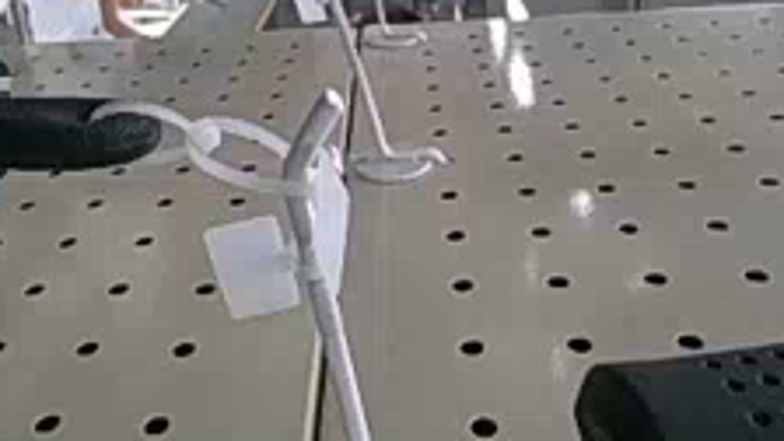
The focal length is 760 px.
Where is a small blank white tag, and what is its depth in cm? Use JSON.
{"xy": [253, 257], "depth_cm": 13.1}
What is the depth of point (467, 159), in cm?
31.6
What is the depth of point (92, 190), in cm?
31.9
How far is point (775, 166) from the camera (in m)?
0.288
